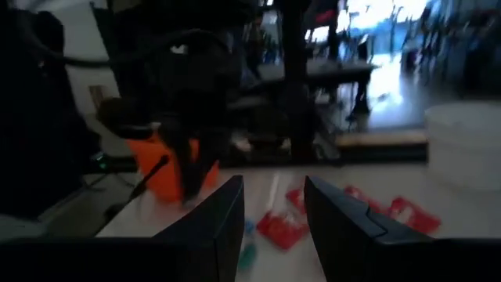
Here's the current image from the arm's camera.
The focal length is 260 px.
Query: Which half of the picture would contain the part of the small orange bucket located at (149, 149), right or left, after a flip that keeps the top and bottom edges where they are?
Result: right
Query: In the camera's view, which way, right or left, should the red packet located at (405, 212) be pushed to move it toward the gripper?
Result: left
